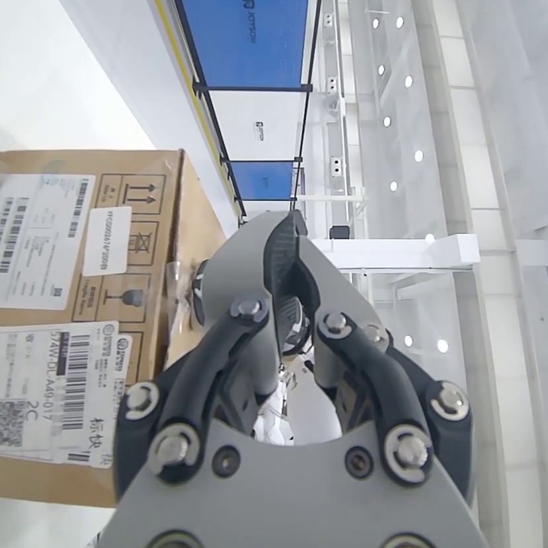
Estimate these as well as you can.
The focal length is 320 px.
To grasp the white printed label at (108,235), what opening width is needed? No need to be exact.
Just about 3 cm.

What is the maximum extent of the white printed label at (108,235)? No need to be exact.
Best guess, 5 cm.

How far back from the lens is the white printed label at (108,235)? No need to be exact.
Around 21 cm.

